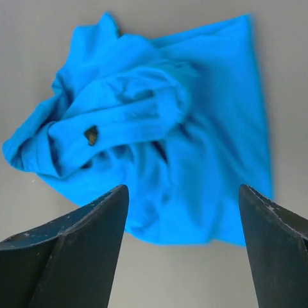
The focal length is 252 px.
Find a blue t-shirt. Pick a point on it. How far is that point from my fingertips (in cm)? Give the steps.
Where the fingertips would meet: at (182, 190), depth ~ 14.9 cm
Blue t-shirt: at (157, 129), depth ~ 22.2 cm
Forward = object depth - fingertip depth = 22.2 - 14.9 = 7.3 cm
Right of the fingertips ~ -2.4 cm
Down from the fingertips ~ -4.4 cm
Total distance = sqrt(forward**2 + right**2 + down**2) = sqrt(7.3**2 + (-2.4)**2 + (-4.4)**2) = 8.9 cm
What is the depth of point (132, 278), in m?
0.303
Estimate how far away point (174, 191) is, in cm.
23.9
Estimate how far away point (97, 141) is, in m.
0.238
